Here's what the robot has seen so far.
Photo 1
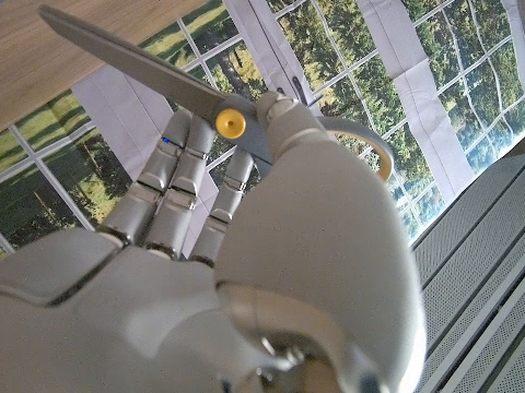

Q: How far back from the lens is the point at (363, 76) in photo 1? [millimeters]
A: 701 mm
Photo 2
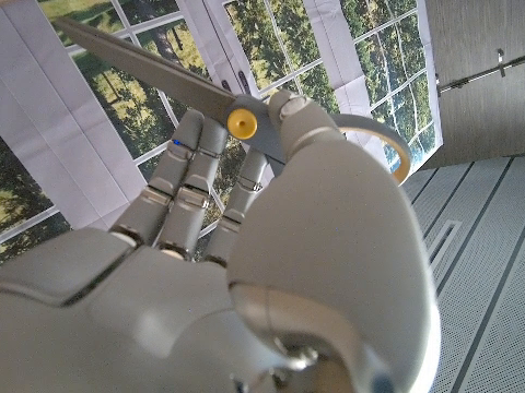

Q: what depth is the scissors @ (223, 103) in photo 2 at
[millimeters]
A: 123 mm
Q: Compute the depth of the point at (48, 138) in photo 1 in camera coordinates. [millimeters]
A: 436 mm
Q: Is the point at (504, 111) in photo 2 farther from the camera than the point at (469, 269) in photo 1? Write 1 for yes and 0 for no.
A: 1
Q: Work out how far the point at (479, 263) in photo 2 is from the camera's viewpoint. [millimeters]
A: 1369 mm
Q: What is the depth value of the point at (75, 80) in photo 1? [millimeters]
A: 435 mm
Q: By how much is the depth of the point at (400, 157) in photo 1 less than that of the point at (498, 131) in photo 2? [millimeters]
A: 1020 mm
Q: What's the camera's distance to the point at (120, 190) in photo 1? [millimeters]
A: 497 mm
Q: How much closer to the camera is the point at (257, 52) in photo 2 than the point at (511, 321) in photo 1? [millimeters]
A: 616 mm
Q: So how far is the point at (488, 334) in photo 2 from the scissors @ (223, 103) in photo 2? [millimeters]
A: 1539 mm
